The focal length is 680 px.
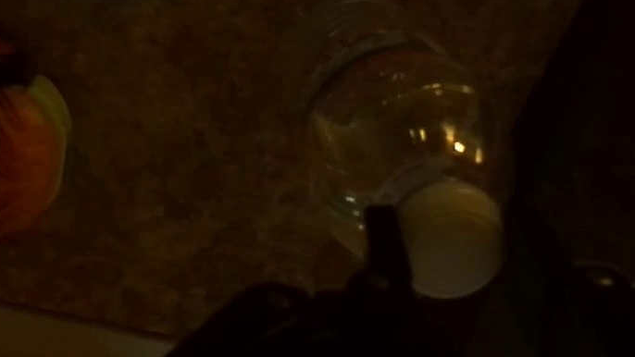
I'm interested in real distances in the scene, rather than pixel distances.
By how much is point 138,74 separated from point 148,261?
0.382 feet

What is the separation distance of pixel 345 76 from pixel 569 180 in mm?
192

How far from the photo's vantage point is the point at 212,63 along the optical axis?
34.3 cm

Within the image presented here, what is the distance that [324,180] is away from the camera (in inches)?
8.03

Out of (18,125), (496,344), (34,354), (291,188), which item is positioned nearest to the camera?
(18,125)

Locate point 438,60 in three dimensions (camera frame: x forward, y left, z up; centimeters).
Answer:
(20.1, -3.6, 3.5)

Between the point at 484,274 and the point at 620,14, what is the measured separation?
0.213 m

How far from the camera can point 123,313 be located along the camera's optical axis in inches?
16.44

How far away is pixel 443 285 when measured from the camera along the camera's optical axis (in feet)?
0.545

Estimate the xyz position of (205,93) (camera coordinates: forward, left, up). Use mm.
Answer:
(351, 58, 44)

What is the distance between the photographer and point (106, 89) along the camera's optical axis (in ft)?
1.131

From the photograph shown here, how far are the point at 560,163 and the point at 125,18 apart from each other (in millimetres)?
232

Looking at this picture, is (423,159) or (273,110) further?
(273,110)

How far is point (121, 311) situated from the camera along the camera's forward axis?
41.7 cm

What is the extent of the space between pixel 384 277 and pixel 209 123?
0.246 meters

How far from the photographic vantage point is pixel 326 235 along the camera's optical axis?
15.79 inches

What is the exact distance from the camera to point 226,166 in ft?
1.225

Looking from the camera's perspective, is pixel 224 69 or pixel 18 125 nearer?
pixel 18 125

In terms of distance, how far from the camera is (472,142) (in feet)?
0.622

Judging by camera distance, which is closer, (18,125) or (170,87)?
(18,125)

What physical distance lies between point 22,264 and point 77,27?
148 millimetres

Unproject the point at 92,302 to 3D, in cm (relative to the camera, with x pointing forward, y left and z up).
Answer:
(41.2, 13.5, -7.4)

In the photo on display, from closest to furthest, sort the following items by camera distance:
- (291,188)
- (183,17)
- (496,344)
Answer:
(183,17)
(291,188)
(496,344)
